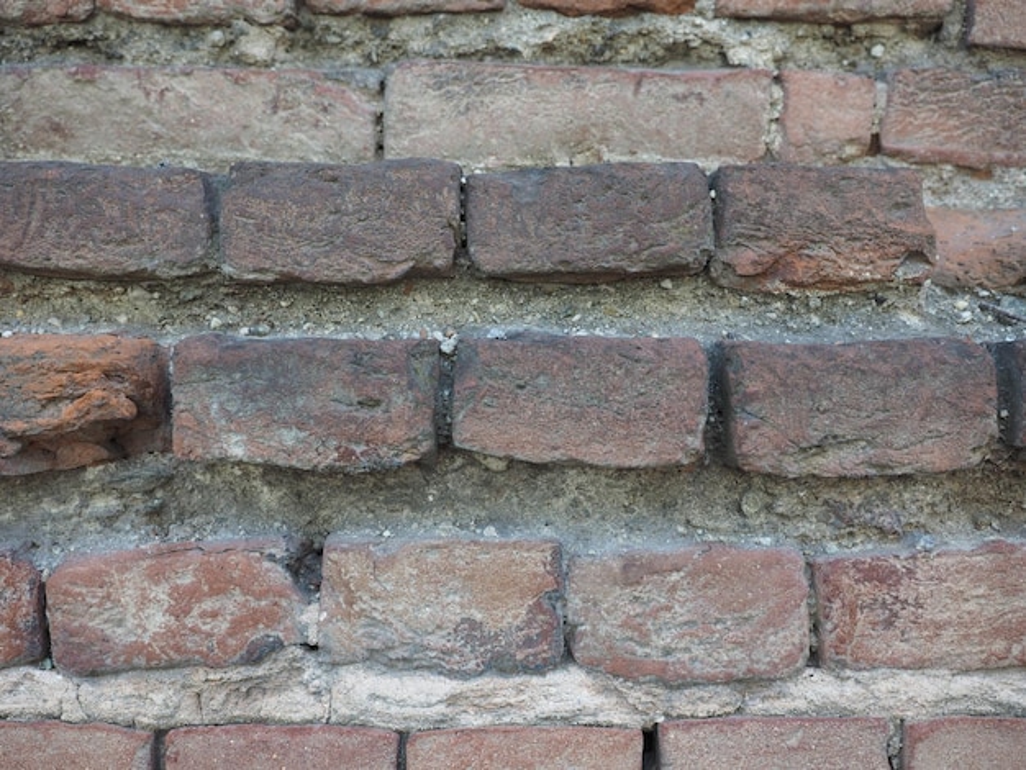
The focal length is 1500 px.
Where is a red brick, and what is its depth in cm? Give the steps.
Position in the image: (572, 115)
Endpoints: (385, 112), (766, 115)
Size in the image = √((766 − 385)² + (115 − 112)²) = 381 px
True size ≈ 24.0 cm
Distance from the camera = focal length × true size ÷ size in the image = 1500 × 24.0 ÷ 381 = 94.5 cm
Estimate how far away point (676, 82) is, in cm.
95.0
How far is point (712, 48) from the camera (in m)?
0.965
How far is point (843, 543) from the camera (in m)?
0.927
